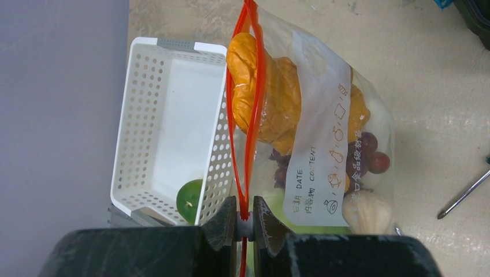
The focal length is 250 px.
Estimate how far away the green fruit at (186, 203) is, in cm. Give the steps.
Real size ≈ 6.2 cm
Edges: (184, 218), (191, 180)
Apparent size = √((191 − 184)² + (218 − 180)²) = 39 px
Depth = focal length × real size / apparent size = 250 × 6.2 / 39 = 39.7 cm
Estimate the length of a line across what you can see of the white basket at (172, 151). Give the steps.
Real size ≈ 29.3 cm
Edges: (166, 219), (190, 42)
Apparent size = √((190 − 166)² + (219 − 42)²) = 179 px
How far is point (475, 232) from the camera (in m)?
0.261
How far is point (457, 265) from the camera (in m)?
0.268
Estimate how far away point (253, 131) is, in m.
0.135
